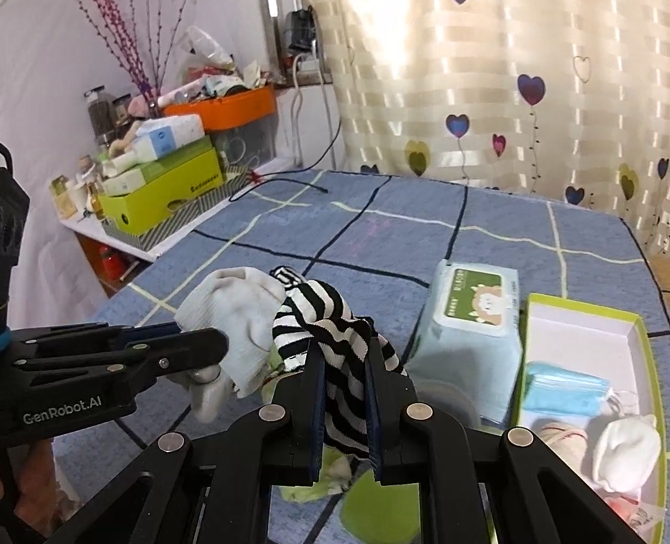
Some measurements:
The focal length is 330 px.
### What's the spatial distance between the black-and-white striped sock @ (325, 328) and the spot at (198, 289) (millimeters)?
87 millimeters or so.

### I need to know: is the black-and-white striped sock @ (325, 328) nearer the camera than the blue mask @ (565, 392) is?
yes

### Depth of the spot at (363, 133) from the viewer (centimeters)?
64.5 centimeters from the camera.

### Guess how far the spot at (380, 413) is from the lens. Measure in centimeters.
Roughly 7.8 centimeters.

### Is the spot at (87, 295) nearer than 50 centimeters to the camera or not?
no

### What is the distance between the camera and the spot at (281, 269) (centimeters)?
Estimated at 40.2 centimeters.

